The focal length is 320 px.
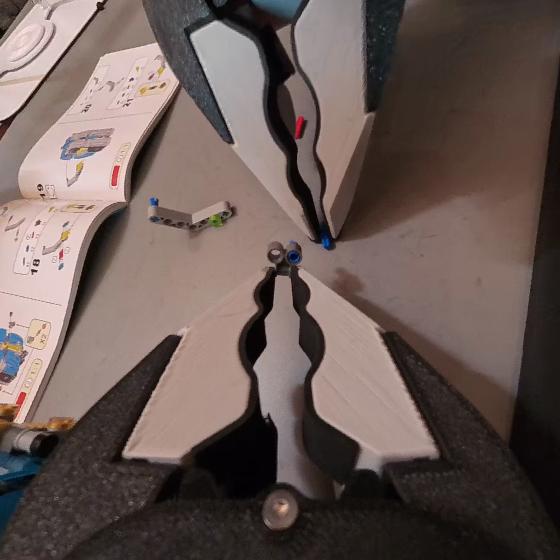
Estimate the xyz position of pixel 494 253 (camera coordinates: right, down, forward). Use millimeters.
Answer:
(99, -12, 148)

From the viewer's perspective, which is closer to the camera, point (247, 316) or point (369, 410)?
point (369, 410)

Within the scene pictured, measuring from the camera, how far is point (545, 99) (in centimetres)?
17.0

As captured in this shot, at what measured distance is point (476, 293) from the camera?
143 millimetres

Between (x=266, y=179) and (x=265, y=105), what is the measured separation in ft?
0.101

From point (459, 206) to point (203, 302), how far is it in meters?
0.148

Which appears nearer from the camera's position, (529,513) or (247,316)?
(529,513)

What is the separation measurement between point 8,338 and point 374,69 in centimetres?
27.8

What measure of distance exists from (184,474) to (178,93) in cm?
31.0

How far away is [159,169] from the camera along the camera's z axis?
0.847 ft

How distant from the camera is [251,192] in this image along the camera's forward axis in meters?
0.215

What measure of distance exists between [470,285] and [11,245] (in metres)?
0.311

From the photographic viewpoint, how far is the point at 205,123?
0.261m

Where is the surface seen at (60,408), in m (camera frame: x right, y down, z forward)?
(-0.135, 0.080, 0.197)

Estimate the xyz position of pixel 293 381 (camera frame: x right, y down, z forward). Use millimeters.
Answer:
(7, 50, 155)

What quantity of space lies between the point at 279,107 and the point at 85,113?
0.816 feet

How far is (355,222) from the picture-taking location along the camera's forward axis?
0.180m

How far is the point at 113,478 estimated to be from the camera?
5.7cm

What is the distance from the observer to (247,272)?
19.1 centimetres

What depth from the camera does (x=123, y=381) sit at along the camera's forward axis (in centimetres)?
7.8
